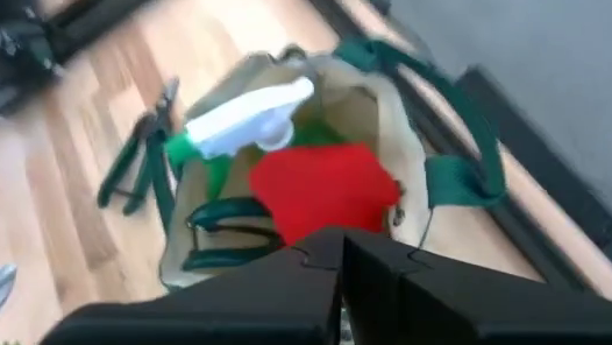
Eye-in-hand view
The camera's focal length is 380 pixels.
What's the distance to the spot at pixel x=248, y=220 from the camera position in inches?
10.0 inches or so.

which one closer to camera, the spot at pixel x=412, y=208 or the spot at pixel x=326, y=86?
The spot at pixel x=412, y=208 is nearer.

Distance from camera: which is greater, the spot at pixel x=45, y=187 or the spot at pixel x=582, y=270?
The spot at pixel x=45, y=187 is further away.

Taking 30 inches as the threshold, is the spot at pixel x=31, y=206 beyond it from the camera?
nope

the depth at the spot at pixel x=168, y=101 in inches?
Maybe 17.1 inches.

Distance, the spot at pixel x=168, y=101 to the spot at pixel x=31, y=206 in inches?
About 8.2 inches, straight-line.

